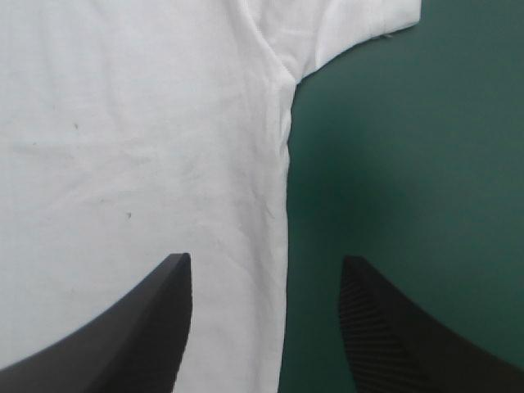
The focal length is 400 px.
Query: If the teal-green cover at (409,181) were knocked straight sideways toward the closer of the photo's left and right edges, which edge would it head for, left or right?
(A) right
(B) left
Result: A
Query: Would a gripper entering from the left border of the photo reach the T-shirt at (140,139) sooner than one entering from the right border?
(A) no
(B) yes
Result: B
